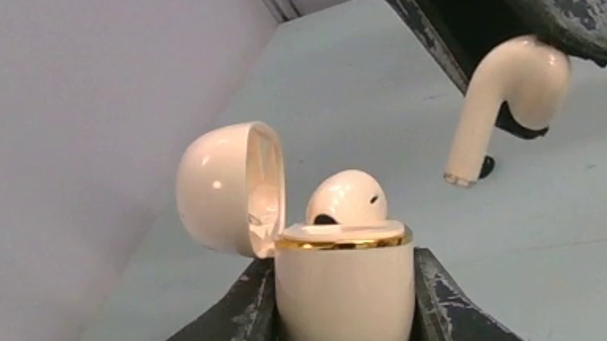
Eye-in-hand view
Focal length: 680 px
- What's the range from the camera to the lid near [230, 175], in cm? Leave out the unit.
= 10.4
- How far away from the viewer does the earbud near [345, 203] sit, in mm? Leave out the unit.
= 123
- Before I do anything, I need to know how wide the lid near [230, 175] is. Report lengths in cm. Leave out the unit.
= 1.8
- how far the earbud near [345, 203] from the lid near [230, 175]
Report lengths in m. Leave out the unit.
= 0.026
